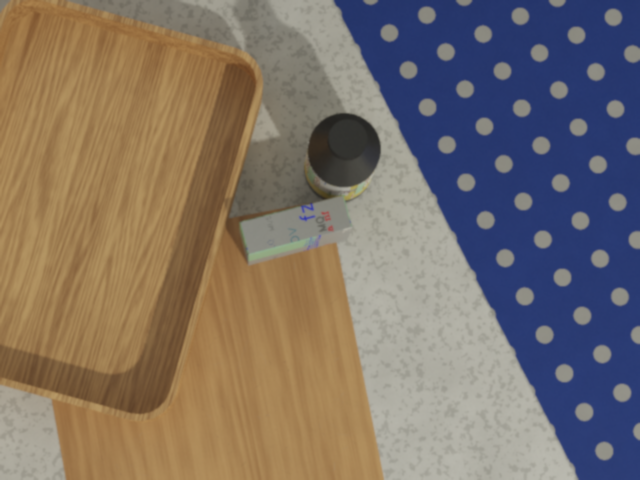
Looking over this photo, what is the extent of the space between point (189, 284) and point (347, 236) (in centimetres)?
13.8

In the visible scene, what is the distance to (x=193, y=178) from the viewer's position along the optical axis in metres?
1.442

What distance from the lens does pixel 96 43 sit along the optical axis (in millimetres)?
1454

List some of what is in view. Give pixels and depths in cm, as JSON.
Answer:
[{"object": "bottle", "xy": [341, 156], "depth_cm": 131.4}]

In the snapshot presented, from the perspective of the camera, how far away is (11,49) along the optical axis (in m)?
1.450

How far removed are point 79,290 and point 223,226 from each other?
136 millimetres

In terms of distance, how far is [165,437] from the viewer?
1416 mm

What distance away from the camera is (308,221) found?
1.374 meters

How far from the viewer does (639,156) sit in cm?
213.7

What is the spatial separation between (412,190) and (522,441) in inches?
9.04

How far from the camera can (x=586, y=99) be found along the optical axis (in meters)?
2.144

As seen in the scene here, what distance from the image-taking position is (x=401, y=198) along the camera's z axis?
145.2 centimetres

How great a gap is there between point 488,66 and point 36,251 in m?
0.873

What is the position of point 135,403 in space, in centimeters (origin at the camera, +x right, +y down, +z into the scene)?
(-15.2, 13.5, 141.5)

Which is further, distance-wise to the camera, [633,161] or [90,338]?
[633,161]

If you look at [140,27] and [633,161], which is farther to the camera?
[633,161]

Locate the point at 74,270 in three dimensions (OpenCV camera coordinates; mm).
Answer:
(-204, 25, 1428)
